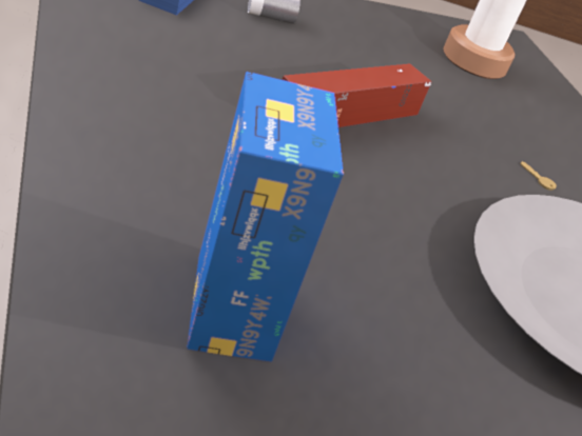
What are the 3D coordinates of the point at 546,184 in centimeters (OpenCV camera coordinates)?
(28.6, -3.7, 79.3)

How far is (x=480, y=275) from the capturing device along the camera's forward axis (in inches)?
25.16

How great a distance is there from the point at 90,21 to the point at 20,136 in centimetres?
114.6

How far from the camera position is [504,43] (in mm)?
980

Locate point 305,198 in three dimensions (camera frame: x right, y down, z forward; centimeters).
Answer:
(0.8, -1.1, 41.2)

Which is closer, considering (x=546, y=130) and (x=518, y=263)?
(x=518, y=263)

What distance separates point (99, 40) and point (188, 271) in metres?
0.344

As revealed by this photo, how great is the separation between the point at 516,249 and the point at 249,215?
1.139ft

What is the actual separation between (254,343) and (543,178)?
1.504ft

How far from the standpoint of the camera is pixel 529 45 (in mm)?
1132

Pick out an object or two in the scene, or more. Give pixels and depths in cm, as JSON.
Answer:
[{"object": "battery", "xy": [273, 5], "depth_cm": 91.5}, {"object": "box", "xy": [370, 92], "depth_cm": 76.3}]

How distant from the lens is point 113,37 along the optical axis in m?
0.790

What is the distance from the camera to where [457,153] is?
0.799m

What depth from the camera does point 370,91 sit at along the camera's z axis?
76.2 cm

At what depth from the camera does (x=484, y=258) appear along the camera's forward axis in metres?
0.623

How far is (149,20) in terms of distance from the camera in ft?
2.764

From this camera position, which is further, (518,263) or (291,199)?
(518,263)
